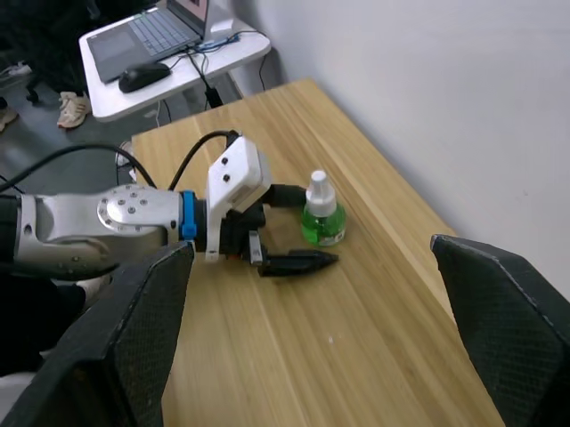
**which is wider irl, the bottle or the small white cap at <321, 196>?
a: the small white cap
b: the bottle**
b: the bottle

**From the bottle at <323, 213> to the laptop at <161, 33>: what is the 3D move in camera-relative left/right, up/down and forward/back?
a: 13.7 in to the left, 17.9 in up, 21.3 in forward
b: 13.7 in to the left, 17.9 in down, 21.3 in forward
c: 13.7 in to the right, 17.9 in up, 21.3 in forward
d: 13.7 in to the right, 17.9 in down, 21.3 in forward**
a: 13.7 in to the left, 17.9 in up, 21.3 in forward

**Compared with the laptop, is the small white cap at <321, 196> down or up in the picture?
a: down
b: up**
a: down

